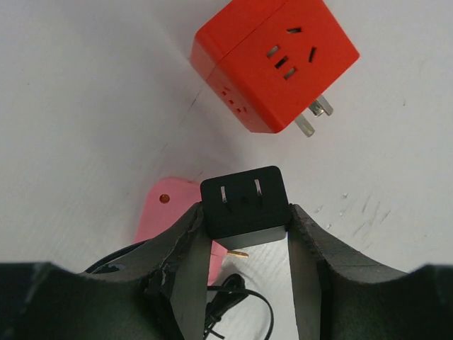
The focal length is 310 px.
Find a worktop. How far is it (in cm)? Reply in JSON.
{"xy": [445, 177], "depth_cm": 26.2}
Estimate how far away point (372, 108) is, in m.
0.238
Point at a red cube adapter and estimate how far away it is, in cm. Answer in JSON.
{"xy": [272, 64], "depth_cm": 14.7}
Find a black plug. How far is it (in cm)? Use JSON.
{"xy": [245, 205], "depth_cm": 12.5}
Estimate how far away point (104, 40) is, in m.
0.185
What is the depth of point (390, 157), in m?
0.245
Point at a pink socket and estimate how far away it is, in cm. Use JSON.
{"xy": [162, 211], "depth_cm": 19.1}
